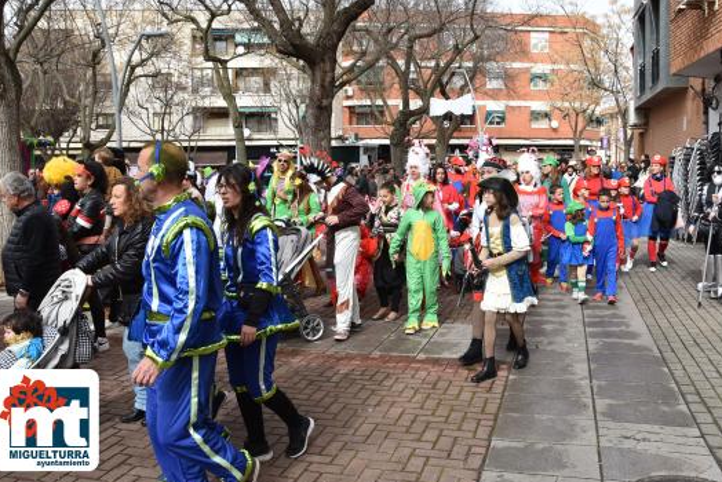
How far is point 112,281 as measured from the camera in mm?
4667

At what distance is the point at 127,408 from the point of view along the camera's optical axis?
569 cm

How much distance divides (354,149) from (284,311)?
55.9 metres

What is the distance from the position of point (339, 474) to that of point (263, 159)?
17.1 feet

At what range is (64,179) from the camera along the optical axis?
25.0ft

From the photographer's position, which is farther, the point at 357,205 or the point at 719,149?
the point at 719,149

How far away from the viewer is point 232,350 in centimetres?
429

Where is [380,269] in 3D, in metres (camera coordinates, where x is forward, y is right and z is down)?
(8.73, 0.24, 0.34)

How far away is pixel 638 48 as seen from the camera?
2664 cm

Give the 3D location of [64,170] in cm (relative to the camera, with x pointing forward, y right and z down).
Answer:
(751, -307, -74)

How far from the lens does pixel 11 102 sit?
1085 cm

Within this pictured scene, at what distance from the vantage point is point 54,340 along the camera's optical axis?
15.8 ft

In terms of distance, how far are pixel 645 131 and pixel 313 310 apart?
82.5ft

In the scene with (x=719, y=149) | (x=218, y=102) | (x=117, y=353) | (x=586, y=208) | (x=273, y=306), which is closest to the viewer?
(x=273, y=306)

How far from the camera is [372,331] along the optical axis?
8.08 meters

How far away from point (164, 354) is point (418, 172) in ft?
18.7

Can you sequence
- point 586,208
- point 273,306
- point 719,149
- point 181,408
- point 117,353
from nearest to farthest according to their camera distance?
point 181,408 < point 273,306 < point 117,353 < point 586,208 < point 719,149

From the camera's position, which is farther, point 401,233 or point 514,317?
point 401,233

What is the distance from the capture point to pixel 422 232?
25.7 ft

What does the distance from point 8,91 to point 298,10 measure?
15.9m

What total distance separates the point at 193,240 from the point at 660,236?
35.7ft

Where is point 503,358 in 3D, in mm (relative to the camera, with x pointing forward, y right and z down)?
(6728, 1340, 1106)

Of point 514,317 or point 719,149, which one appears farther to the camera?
point 719,149
